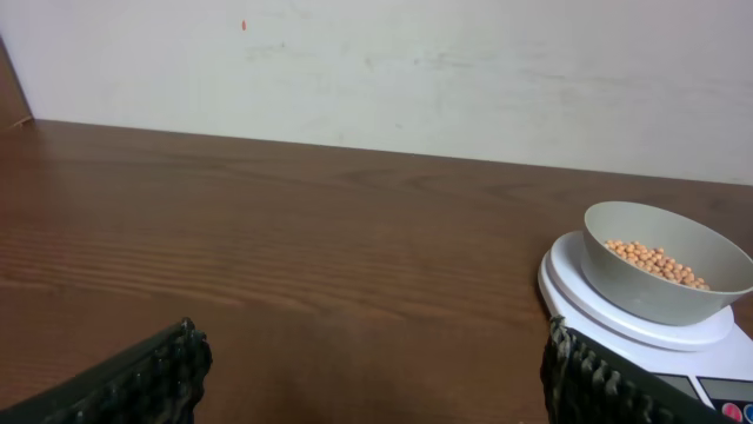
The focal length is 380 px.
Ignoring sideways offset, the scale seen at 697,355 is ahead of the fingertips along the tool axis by 13.6 cm.
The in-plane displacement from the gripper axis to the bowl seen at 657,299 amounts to 19.3 cm to the right and 9.8 cm down.
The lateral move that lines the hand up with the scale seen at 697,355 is 23.7 cm to the right.
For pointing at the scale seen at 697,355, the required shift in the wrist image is down.
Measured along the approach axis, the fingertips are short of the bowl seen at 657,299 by 13.9 cm.
